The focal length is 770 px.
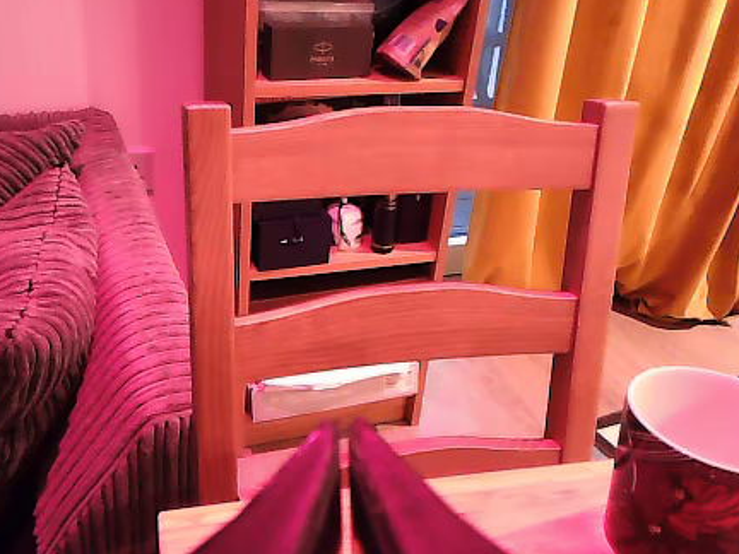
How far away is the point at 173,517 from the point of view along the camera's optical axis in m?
0.382

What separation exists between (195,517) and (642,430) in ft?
0.710

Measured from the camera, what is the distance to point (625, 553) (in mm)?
386

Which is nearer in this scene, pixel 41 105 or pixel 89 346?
pixel 89 346

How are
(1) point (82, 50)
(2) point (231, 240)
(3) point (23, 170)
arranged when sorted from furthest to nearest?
1. (1) point (82, 50)
2. (3) point (23, 170)
3. (2) point (231, 240)

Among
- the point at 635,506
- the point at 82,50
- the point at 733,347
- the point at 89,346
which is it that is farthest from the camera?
the point at 733,347

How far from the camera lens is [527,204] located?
1816 millimetres

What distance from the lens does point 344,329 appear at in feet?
1.835

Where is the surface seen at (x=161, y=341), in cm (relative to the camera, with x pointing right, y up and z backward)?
(-19.8, -6.1, -72.2)

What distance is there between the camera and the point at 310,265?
4.406 ft

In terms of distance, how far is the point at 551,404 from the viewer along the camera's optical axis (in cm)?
65.6

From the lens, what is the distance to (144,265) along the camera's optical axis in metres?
0.859

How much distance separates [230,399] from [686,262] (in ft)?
5.719

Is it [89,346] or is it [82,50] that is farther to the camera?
[82,50]

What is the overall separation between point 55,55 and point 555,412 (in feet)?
3.374

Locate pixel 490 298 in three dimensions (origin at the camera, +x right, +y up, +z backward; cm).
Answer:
(9.1, -1.6, -59.2)

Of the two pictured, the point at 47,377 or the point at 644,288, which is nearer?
the point at 47,377

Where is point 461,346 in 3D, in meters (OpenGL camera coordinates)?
(0.070, -0.053, -0.600)

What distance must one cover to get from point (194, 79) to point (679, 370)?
3.733 feet

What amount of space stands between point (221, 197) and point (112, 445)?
0.967 feet

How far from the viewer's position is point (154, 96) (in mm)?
1348

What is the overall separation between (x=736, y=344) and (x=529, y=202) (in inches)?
28.95

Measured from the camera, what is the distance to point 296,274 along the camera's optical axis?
1.336 metres
